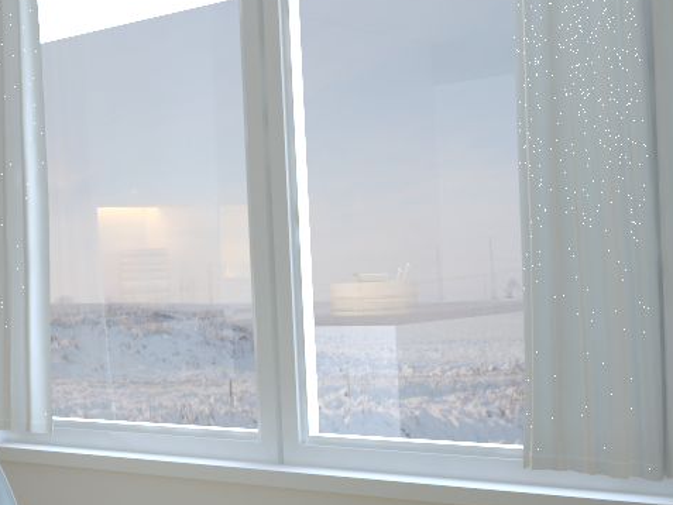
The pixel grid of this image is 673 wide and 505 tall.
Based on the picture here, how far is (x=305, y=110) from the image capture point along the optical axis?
3926 mm

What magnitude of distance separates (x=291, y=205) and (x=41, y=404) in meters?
1.26

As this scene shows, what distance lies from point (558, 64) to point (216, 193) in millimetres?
1385

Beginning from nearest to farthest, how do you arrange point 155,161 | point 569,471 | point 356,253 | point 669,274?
point 669,274 → point 569,471 → point 356,253 → point 155,161

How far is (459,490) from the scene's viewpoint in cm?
346

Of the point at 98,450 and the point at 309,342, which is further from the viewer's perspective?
the point at 98,450

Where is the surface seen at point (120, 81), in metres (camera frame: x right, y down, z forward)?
(-0.78, -0.62, 4.43)

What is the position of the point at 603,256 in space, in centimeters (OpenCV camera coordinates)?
(66, 1, 314)

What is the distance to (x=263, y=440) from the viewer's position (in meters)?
4.01

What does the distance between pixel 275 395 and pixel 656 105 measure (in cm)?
156

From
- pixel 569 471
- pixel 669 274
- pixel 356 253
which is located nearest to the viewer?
pixel 669 274

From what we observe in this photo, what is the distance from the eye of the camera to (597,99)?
3.15 metres

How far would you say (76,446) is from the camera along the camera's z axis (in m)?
4.54

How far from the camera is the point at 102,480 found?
4.38 metres

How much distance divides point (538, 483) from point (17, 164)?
225cm

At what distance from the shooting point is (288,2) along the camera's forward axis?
394 cm

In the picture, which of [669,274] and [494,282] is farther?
[494,282]

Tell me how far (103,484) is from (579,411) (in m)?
1.90

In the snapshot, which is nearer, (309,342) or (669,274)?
(669,274)

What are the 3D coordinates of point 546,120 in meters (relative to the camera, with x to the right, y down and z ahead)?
(0.55, -0.34, 3.28)

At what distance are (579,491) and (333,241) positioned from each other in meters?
1.06

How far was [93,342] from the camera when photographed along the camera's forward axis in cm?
453

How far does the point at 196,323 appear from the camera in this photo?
4.22 metres
